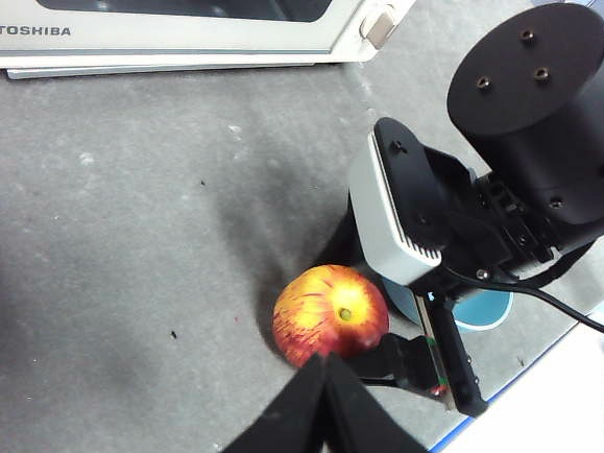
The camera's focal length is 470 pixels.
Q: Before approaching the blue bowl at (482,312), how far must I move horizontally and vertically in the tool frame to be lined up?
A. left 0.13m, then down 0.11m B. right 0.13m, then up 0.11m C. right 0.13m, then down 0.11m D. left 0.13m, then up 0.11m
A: C
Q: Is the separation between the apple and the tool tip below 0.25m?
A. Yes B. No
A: A
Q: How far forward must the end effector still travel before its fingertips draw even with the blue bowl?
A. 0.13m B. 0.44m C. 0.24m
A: C
